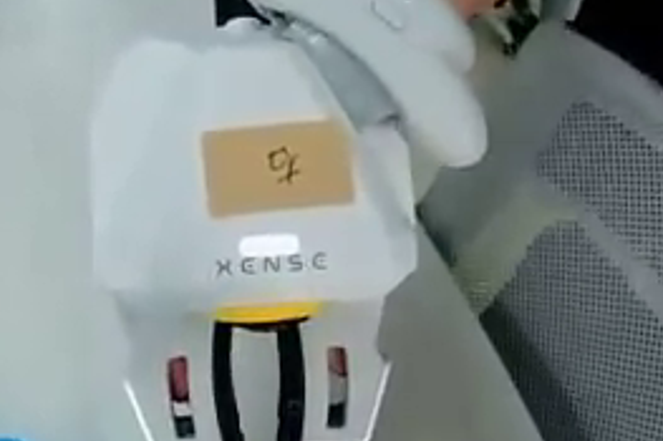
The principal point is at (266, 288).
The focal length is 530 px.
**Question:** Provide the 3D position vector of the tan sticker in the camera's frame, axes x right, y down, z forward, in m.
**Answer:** [0.004, -0.020, 0.093]

